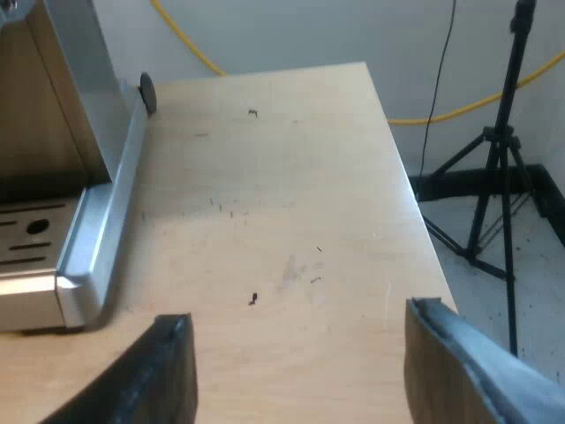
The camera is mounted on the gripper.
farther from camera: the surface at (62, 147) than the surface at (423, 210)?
No.

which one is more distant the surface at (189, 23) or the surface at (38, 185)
The surface at (189, 23).

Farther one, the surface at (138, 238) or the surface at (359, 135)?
The surface at (359, 135).

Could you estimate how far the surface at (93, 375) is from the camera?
16.2 inches.

